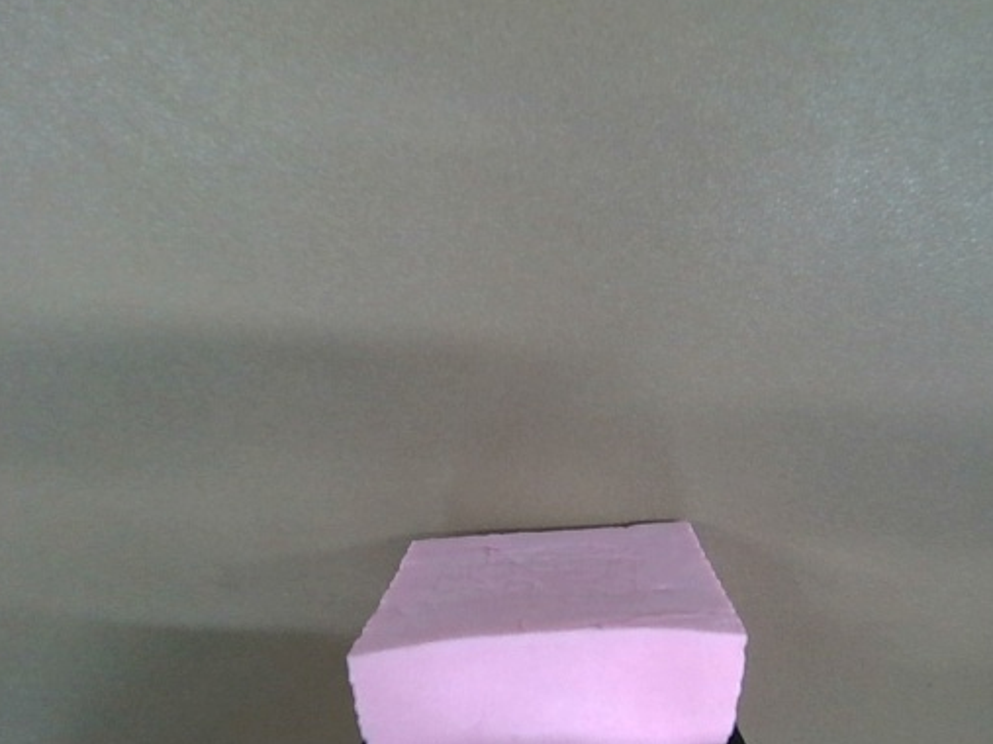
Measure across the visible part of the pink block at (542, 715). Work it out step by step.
Actual size: about 5.8 cm
Opposite edges: (359, 715), (735, 715)
Size in the image = 735 - 359 = 376 px
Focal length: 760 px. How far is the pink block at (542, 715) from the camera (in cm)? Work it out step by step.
Depth = focal length * actual size / size in the image = 760 * 5.8 / 376 = 11.7 cm
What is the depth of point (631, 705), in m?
0.117
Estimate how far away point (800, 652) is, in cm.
18.9
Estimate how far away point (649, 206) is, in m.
0.164
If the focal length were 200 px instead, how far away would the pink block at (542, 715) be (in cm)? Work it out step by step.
Depth = focal length * actual size / size in the image = 200 * 5.8 / 376 = 3.1 cm
